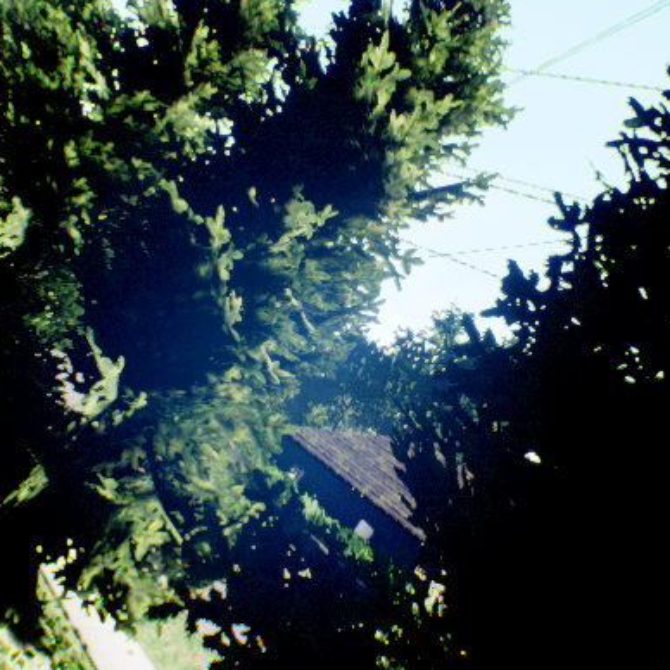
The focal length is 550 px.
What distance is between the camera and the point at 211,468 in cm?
673

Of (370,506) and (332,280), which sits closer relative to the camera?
(332,280)

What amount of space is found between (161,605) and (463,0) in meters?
8.96

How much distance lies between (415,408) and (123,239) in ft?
13.1

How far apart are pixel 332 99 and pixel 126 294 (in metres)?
3.57

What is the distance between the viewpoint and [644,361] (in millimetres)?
4426

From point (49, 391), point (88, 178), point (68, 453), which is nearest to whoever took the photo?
point (49, 391)

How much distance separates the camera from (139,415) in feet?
19.4

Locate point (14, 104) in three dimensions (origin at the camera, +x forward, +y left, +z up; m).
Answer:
(14.11, 8.02, 5.82)

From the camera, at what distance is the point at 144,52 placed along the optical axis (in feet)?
35.1

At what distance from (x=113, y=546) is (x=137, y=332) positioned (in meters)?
2.48

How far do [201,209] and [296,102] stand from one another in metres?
1.99

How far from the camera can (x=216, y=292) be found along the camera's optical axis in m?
6.17

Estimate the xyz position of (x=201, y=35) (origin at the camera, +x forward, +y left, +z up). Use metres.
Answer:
(10.67, 2.58, 5.84)

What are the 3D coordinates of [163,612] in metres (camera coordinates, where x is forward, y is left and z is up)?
(3.43, 1.02, -1.65)

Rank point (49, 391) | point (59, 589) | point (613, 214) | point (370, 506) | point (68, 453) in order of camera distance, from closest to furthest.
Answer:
point (613, 214) < point (49, 391) < point (68, 453) < point (59, 589) < point (370, 506)

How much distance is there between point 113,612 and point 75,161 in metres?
7.34

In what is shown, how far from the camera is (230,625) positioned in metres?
3.52

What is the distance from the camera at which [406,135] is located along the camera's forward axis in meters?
6.69

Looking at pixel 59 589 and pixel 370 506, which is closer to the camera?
pixel 59 589

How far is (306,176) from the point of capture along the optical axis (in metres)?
7.66

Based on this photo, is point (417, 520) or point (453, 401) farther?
point (453, 401)

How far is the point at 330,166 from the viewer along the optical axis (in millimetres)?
7157
